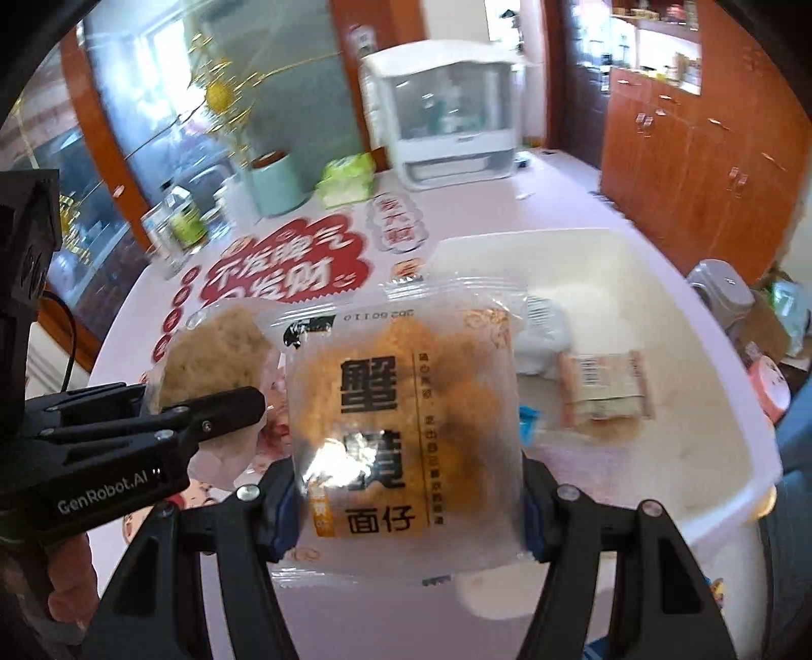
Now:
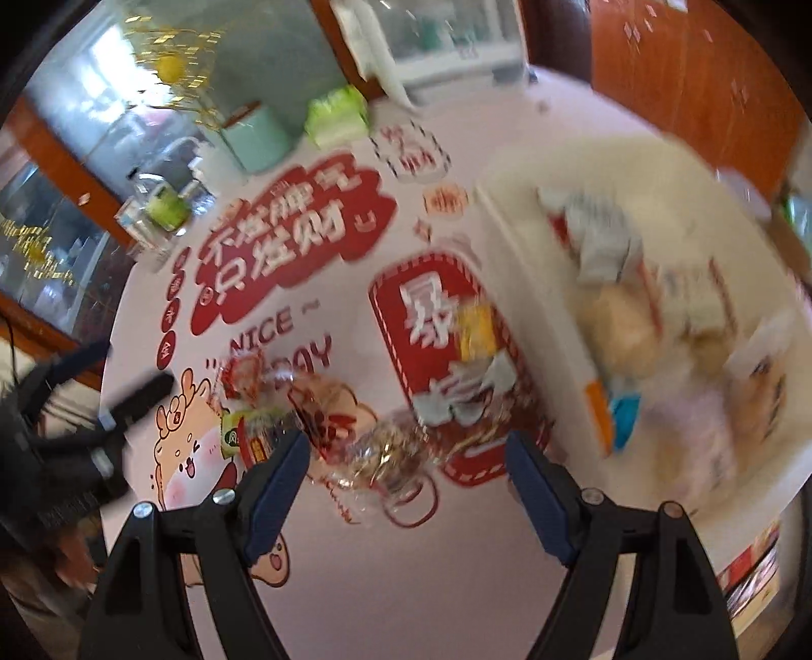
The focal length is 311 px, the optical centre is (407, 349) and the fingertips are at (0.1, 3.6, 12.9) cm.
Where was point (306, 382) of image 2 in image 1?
[269, 396]
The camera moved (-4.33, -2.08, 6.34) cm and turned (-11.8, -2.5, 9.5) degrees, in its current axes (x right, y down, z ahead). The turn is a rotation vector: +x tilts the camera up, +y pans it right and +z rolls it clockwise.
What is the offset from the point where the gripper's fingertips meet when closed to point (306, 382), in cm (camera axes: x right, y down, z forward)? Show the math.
Match in image 1: (269, 396)
Lens distortion: too large to triangulate
Depth by eye ≈ 24.4 cm
Right of the camera ≈ -8.3 cm
Down from the camera ≈ 2.6 cm
Offset = (right, down, depth) - fingertips = (-8.3, 2.6, 24.4) - (0.1, 3.6, 12.9) = (-8.4, -1.0, 11.5) cm
Would closing now pinch that exact spot? no
